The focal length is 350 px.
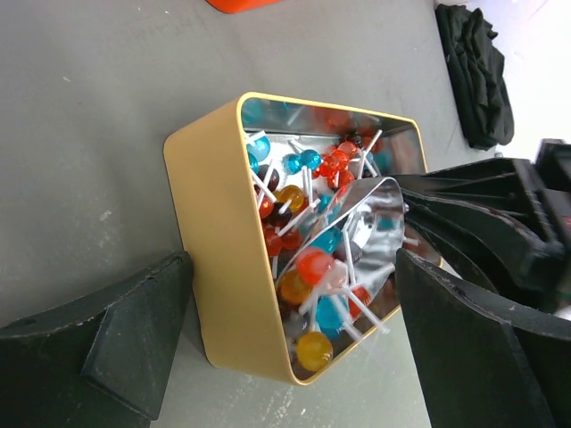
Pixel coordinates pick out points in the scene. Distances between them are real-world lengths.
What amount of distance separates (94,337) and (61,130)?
0.279ft

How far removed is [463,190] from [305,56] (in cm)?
14.5

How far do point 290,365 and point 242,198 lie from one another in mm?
64

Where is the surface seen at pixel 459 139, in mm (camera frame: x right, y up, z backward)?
(278, 123, -567)

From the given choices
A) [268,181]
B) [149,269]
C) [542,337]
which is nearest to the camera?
[542,337]

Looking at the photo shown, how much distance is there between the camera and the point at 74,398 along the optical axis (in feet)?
0.235

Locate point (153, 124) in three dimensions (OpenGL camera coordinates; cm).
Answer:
(-6.1, 4.0, -15.4)

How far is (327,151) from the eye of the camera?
25.6 centimetres

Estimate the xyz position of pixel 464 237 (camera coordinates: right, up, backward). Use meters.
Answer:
(0.094, -0.012, -0.188)

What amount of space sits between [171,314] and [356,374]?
0.562ft

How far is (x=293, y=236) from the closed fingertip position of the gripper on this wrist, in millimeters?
40

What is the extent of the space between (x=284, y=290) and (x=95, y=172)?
0.312 feet

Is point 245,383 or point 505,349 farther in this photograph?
point 245,383

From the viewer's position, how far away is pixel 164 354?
0.389ft

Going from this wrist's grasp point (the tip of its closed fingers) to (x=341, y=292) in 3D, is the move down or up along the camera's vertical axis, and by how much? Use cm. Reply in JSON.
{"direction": "down", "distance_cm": 1.8}

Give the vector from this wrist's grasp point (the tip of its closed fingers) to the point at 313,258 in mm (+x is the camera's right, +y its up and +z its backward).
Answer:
(10, -2, -18)

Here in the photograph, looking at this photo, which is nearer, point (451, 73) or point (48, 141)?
point (48, 141)

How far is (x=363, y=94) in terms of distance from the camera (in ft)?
1.047

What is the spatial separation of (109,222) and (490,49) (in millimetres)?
742

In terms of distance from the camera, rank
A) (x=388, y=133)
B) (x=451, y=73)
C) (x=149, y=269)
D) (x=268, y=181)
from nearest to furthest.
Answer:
(x=149, y=269), (x=268, y=181), (x=388, y=133), (x=451, y=73)

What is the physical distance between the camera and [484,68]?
57.2 cm

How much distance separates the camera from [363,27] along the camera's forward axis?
1.116 ft

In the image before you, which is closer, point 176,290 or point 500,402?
point 500,402

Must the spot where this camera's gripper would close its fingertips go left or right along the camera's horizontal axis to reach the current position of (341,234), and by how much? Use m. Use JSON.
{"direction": "right", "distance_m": 0.025}

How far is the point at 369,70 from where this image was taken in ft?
1.105

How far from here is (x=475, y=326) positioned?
0.083 m

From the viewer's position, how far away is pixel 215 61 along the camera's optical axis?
0.187 metres
